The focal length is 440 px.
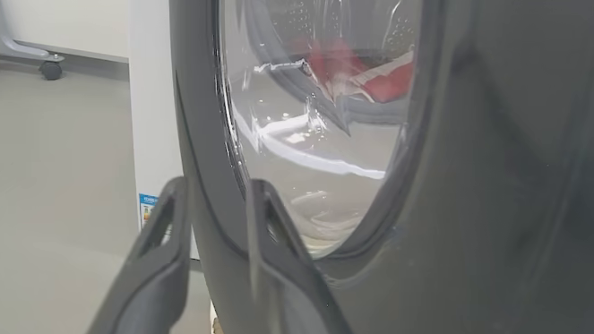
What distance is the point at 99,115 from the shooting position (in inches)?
37.47

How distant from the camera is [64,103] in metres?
0.974

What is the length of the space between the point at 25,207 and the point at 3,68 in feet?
2.017

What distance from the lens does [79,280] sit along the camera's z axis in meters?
0.594

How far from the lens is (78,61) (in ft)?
3.508

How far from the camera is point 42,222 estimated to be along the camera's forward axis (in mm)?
669

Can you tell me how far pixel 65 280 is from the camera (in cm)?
58.9

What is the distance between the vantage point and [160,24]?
43.3 cm

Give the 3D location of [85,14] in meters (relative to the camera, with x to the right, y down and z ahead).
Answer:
(-0.508, -0.364, 0.962)

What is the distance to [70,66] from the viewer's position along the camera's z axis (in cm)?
107.4

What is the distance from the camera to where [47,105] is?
3.135 feet

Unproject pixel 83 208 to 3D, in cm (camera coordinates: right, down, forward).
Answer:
(-36.3, 7.5, 71.0)

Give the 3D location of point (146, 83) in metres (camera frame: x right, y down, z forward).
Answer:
(-0.173, -0.093, 0.479)

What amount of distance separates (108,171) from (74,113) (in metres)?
0.246
